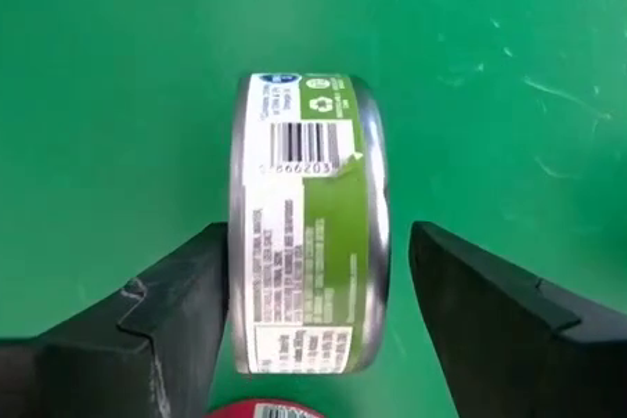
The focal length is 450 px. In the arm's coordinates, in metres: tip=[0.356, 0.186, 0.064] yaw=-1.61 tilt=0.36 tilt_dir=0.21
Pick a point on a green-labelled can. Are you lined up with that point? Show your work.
Green-labelled can: at (309, 222)
Going straight down, the gripper lands at: (331, 245)
Gap right in the image: about -0.004 m
Gap up in the image: about 0.008 m
Image right, in the arm's axes = (cos(yaw), sin(yaw)) = (cos(-1.61), sin(-1.61)) = (-0.039, -0.999)
Image up, in the arm's axes = (-sin(yaw), cos(yaw)) = (0.999, -0.039)
Move = gap right * image right + gap up * image up = -0.004 * (-0.039, -0.999) + 0.008 * (0.999, -0.039) = (0.008, 0.004) m
Target = tip + move = (0.356, 0.186) + (0.008, 0.004) = (0.364, 0.190) m
Length of the move = sqrt(0.008^2 + 0.004^2) = 0.009 m
Lined up (within 0.02 m)? 0.009 < 0.02, so yes
